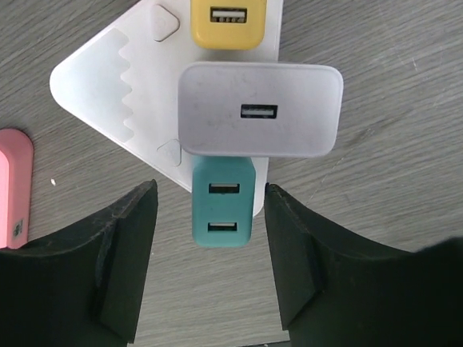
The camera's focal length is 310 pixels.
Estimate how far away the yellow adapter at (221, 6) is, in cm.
10.5
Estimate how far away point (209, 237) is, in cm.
13.3
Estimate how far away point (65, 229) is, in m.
0.090
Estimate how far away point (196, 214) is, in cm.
13.0
